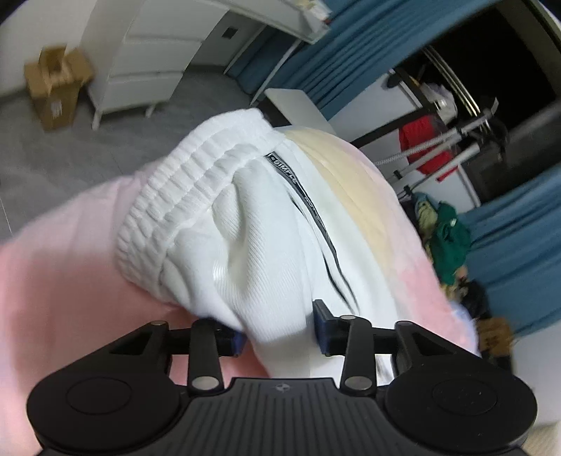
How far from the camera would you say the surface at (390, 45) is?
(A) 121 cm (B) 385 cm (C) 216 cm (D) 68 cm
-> (A)
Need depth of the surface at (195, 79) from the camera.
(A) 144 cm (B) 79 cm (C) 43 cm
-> (A)
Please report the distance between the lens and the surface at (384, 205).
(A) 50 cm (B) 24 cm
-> (A)
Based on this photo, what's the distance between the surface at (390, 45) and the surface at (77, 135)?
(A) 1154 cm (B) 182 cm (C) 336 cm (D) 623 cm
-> (B)
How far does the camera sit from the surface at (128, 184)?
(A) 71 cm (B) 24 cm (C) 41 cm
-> (B)
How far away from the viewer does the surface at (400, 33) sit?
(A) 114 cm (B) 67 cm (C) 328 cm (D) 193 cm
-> (A)
